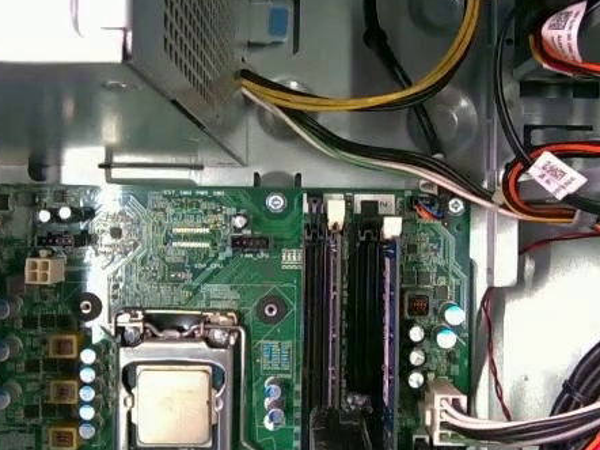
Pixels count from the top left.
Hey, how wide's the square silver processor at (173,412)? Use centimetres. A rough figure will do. about 3 cm
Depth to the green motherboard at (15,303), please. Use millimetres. about 216 mm
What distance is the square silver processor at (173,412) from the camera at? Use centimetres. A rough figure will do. about 21 cm
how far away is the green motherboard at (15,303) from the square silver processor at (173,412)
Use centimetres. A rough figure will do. about 8 cm
